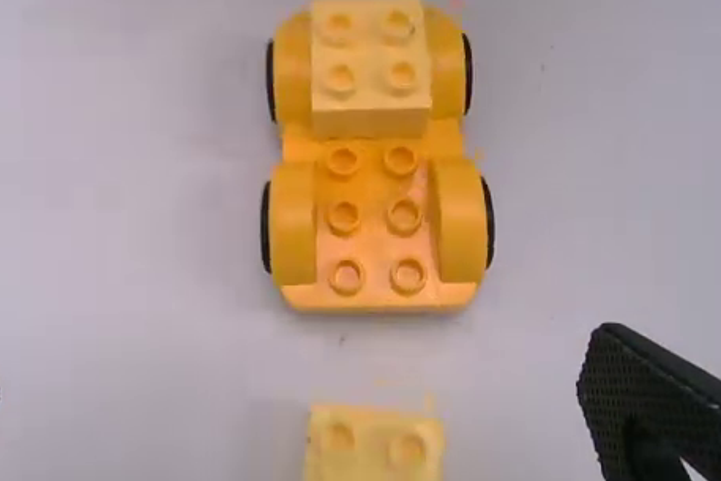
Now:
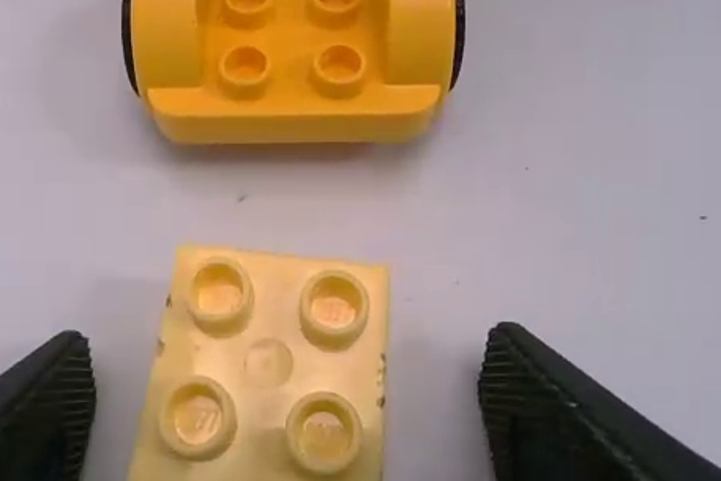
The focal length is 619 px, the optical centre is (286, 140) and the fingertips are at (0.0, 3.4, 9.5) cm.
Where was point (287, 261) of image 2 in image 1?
[380, 420]
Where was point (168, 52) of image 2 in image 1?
[295, 264]
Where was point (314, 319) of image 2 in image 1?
[397, 461]
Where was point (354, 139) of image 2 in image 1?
[418, 313]
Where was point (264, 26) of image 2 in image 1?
[355, 234]
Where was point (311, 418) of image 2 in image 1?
out of view
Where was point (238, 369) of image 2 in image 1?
out of view
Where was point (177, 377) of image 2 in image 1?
out of view
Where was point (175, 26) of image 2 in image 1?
[300, 245]
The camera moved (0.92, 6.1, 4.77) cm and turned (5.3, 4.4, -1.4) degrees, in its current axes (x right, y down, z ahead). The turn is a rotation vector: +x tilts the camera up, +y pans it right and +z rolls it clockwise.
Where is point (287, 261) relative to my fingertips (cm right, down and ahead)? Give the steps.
Same point in image 1: (380, 420)
Lens distortion: small
Without the rotation = (380, 420) rotated by (-5.3, -4.4, 1.4) degrees = (327, 491)
Parallax in y = 491 - 261 = 230 px
Pixels from centre = 491 - 140 = 351 px
Depth = (focal length * move down - pixels from centre * move ahead) / parallax = (619 * 6.1 - 351 * 4.77) / 230 = (3775.9 - 1674.27) / 230 = 2101.63 / 230 = 9.1 cm
Right of the camera = (x - centre x) * depth / focal length = (287 - 286) * 9.1 / 619 = 0.0 cm
Down from the camera = (y - centre y) * depth / focal length = (261 - 140) * 9.1 / 619 = 1.8 cm
From the fingertips = (right, down, depth) - fingertips = (0.0, 1.8, 9.1) - (0.0, 3.4, 9.5) = (0.0, -1.6, -0.4) cm
Between the fingers? maybe
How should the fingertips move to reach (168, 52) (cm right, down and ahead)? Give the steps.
Same point in image 1: (295, 264)
Lens distortion: small
Without the rotation = (295, 264) rotated by (-5.3, -4.4, 1.4) degrees = (243, 325)
Parallax in y = 325 - 52 = 273 px
Pixels from centre = 325 - 140 = 185 px
Depth = (focal length * move down - pixels from centre * move ahead) / parallax = (619 * 6.1 - 185 * 4.77) / 273 = (3775.9 - 882.45) / 273 = 2893.45 / 273 = 10.6 cm
Right of the camera = (x - centre x) * depth / focal length = (168 - 286) * 10.6 / 619 = -2.0 cm
Down from the camera = (y - centre y) * depth / focal length = (52 - 140) * 10.6 / 619 = -1.5 cm
From the fingertips = (right, down, depth) - fingertips = (-2.0, -1.5, 10.6) - (0.0, 3.4, 9.5) = (-2.0, -4.9, 1.1) cm
Between the fingers? no
